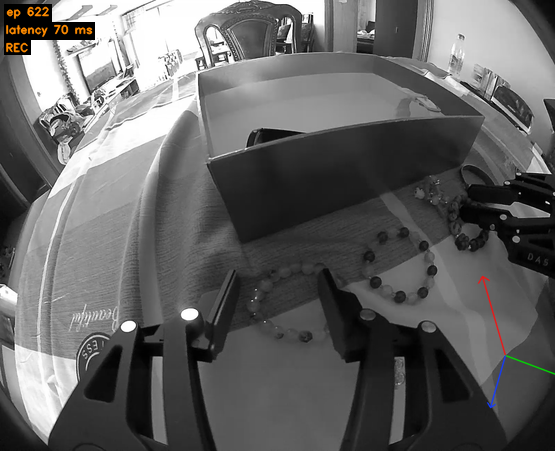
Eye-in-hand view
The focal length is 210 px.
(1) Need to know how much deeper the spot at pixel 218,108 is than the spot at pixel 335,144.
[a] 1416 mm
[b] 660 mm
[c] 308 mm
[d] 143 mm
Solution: d
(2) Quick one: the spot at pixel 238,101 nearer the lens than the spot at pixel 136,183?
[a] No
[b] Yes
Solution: a
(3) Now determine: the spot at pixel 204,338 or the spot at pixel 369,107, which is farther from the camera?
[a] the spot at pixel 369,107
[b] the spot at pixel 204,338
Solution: a
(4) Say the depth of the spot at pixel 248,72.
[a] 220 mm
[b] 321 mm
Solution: a
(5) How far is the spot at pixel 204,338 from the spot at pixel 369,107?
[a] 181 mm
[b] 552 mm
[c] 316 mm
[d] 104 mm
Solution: c
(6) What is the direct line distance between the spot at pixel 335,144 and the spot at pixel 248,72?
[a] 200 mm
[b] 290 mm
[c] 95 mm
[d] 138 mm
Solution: a
